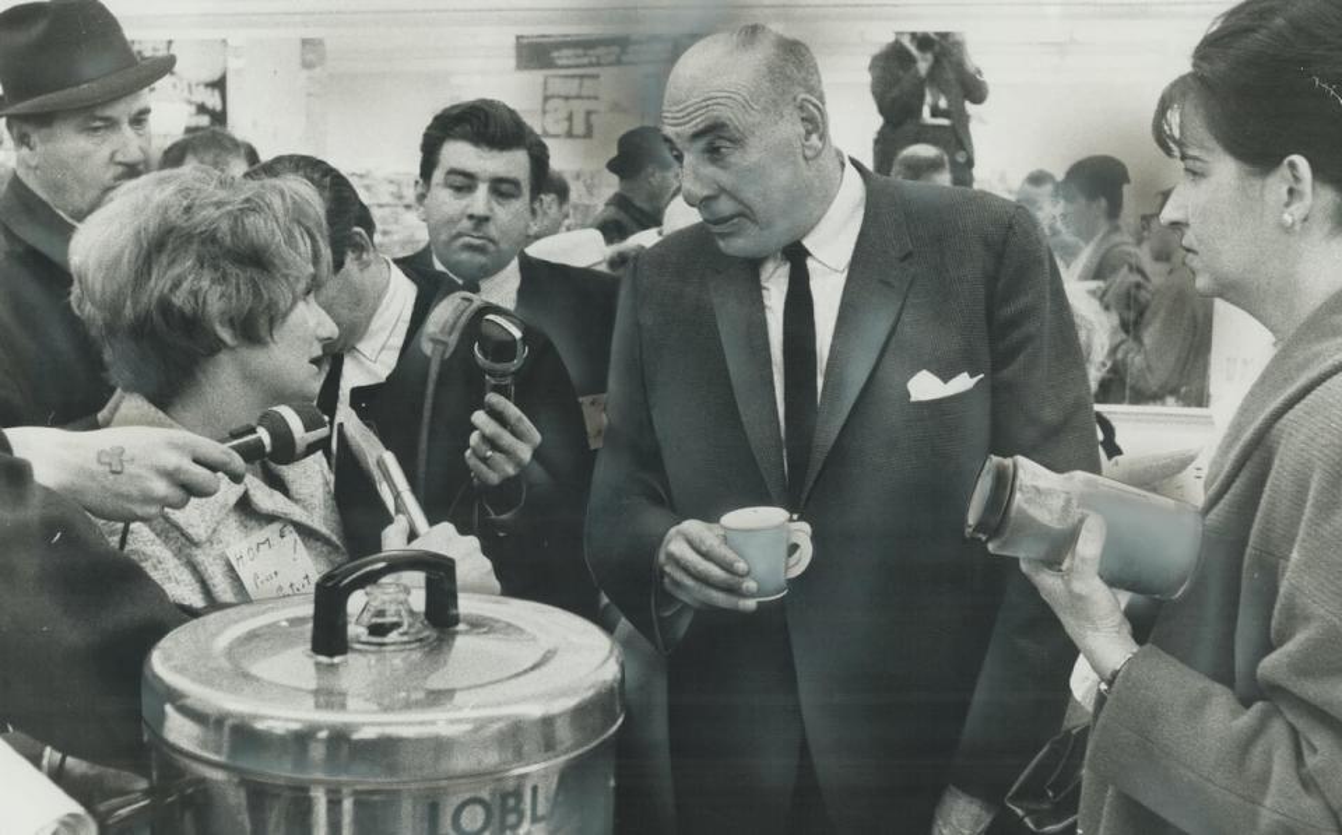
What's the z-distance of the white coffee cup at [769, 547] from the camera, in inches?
Looks like 75.3in.

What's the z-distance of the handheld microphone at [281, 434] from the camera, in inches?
Looks like 77.3in.

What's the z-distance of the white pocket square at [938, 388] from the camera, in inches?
Looks like 75.6in.

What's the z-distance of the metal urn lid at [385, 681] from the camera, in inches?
Looks like 66.4in.

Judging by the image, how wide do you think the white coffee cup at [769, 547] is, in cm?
8.4cm

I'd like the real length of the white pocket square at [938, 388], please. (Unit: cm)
That's around 7.3cm.

